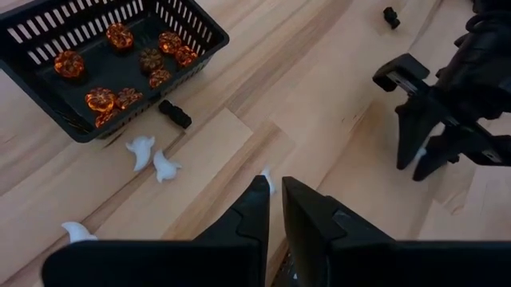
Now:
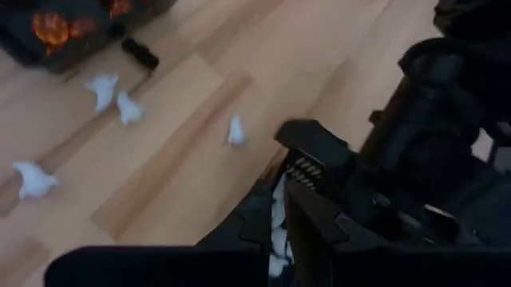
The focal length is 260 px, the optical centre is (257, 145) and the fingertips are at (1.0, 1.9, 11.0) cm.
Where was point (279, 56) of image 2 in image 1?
[306, 104]
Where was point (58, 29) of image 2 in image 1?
[106, 101]
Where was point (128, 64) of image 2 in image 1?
[164, 123]
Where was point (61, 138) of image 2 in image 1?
[103, 198]
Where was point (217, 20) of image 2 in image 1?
[247, 73]
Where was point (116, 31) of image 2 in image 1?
[154, 98]
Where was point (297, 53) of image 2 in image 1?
[323, 99]
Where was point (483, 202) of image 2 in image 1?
out of view
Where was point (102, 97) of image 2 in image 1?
[140, 157]
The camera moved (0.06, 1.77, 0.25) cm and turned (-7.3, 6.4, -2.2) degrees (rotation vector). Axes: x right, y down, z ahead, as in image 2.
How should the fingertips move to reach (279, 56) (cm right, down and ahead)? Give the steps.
Same point in image 1: (306, 104)
Lens distortion: small, but the point shifts too little to triangulate reliably
Estimated depth ≈ 30.9 cm
Right of the camera = (x - centre x) · depth / focal length = (279 - 257) · 30.9 / 260 = 2.6 cm
Down from the camera = (y - centre y) · depth / focal length = (56 - 145) · 30.9 / 260 = -10.6 cm
Offset = (right, down, depth) - fingertips = (2.6, -10.6, 30.9) - (1.0, 1.9, 11.0) = (1.6, -12.5, 19.9) cm
Between the fingers? no
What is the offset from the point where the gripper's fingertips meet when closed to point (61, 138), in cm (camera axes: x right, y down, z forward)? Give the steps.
Same point in image 1: (103, 198)
Lens distortion: small
Without the rotation = (103, 198) rotated by (7.3, -6.4, 2.2) degrees = (62, 160)
Parallax in y = 160 - 138 = 22 px
Pixels from centre = 160 - 145 = 15 px
Depth = (focal length · move down - pixels from centre · move ahead) / parallax = (260 · 1.77 - 15 · 0.25) / 22 = (460.2 - 3.75) / 22 = 456.45 / 22 = 20.7 cm
Right of the camera ≈ -15.9 cm
Down from the camera ≈ -0.6 cm
Offset = (right, down, depth) - fingertips = (-15.9, -0.6, 20.7) - (1.0, 1.9, 11.0) = (-16.9, -2.5, 9.7) cm
Between the fingers? no
